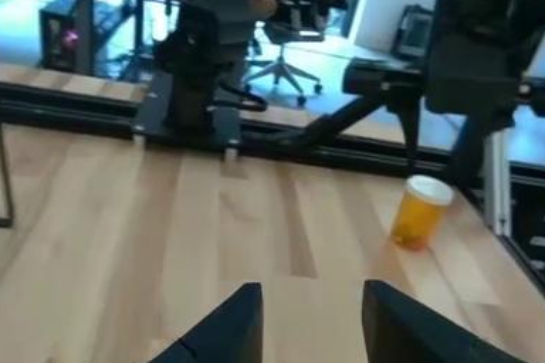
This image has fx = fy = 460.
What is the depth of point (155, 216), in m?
0.430
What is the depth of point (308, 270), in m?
0.409
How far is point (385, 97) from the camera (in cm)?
38.2
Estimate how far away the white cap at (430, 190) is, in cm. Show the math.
Actual span ≈ 4.4 cm
Endpoints: (408, 181), (452, 199)
Span in the image = √((452 − 408)² + (199 − 181)²) = 48 px
Distance = focal length × actual span ÷ span in the image = 460 × 4.4 ÷ 48 = 42.2 cm
